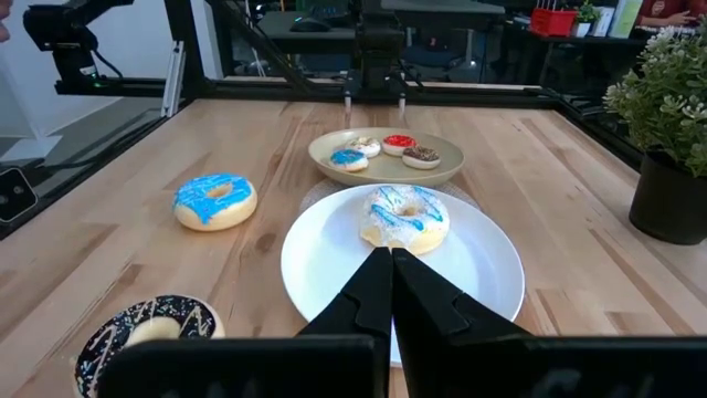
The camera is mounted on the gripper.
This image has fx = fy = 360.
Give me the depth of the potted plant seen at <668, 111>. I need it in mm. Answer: I'd say 299 millimetres.
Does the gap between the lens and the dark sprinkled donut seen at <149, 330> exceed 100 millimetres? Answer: Yes.
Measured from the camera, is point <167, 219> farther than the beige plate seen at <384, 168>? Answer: No.
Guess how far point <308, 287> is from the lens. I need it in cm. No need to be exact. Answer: Depth: 28 centimetres.
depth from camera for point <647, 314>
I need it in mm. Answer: Around 282 millimetres.
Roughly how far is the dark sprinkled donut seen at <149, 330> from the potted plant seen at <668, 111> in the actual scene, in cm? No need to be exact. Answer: Just about 43 centimetres.
